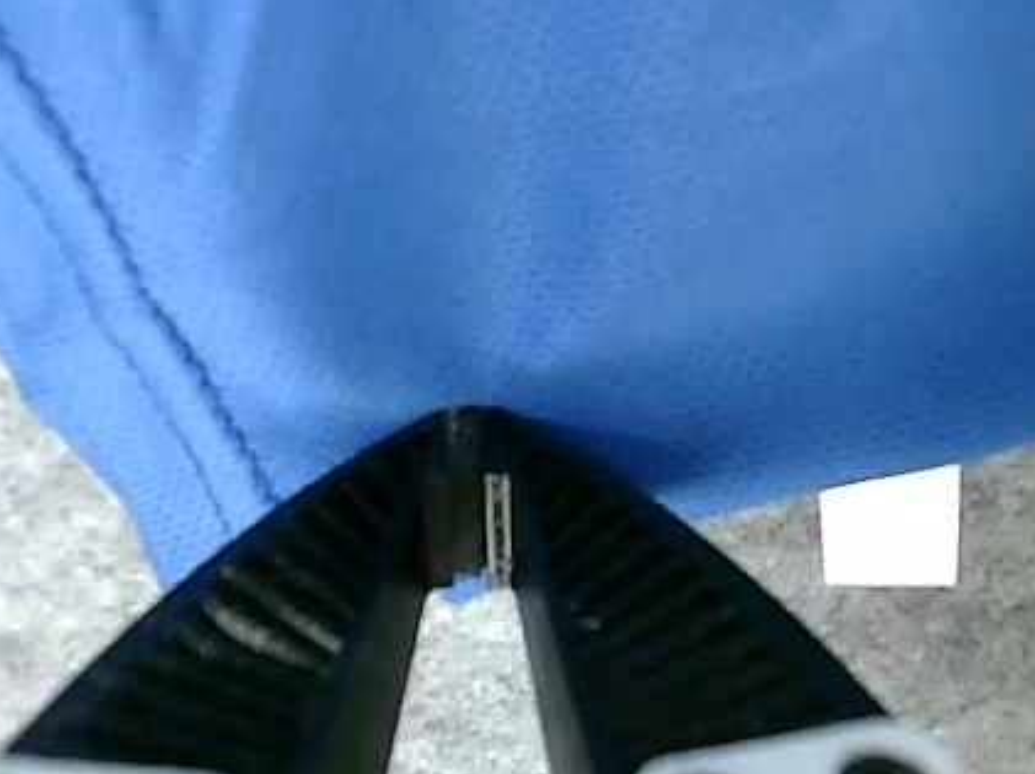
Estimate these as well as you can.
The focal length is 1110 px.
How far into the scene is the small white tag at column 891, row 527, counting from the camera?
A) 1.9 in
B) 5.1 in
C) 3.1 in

B

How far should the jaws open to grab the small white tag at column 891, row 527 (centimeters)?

1.6 cm.

